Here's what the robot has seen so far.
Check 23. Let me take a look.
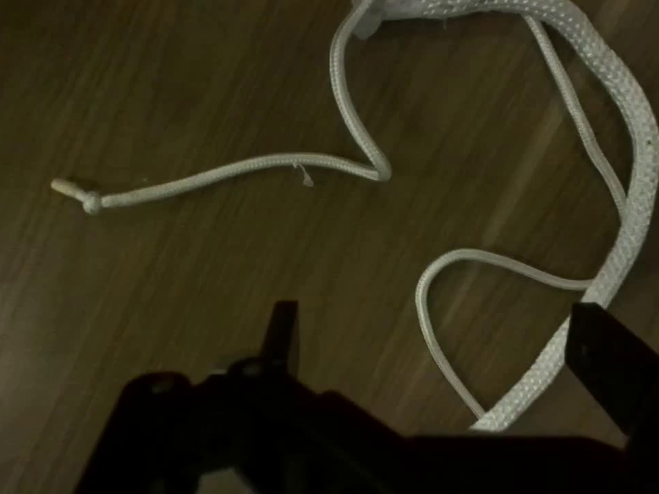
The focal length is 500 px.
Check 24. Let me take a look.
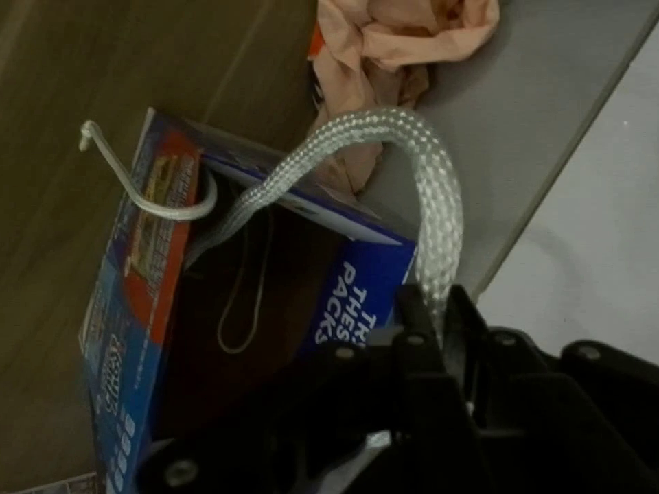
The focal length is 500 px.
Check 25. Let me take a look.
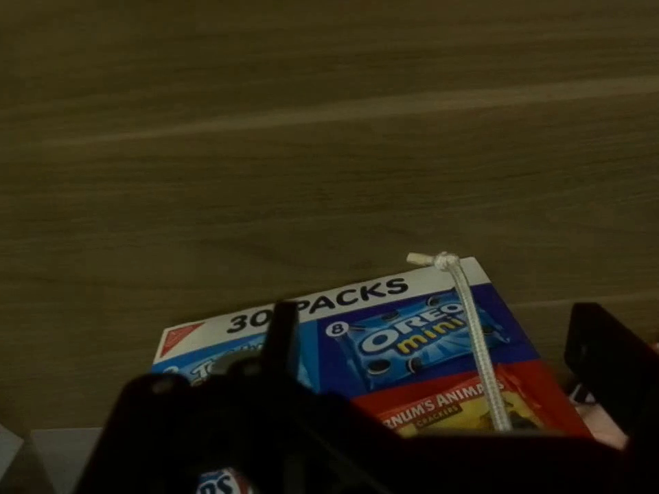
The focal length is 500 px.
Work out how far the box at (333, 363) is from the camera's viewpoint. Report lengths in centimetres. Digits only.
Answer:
29.2
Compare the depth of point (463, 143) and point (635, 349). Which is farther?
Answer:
point (463, 143)
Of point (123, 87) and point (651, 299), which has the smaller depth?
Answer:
point (123, 87)
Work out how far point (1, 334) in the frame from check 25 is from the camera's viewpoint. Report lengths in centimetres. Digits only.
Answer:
38.9
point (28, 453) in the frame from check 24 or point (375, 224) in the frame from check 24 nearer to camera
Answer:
point (375, 224) in the frame from check 24
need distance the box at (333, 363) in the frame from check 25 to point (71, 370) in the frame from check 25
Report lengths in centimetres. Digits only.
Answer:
24.1
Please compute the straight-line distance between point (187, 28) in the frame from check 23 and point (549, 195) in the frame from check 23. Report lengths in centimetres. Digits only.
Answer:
21.6
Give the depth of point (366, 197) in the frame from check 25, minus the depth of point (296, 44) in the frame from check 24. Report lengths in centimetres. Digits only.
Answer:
-15.8
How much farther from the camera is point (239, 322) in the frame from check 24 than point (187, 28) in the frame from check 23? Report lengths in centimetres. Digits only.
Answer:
31.0
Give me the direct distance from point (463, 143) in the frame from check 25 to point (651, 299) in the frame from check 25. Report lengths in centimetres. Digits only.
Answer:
20.5
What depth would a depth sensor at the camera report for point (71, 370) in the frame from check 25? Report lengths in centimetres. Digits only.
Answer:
40.7
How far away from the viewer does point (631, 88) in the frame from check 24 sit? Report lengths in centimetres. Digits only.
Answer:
36.3
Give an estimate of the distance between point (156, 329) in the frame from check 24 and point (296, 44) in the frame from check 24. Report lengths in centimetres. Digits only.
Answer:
32.5
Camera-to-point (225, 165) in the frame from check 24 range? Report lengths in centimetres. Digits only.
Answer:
28.3
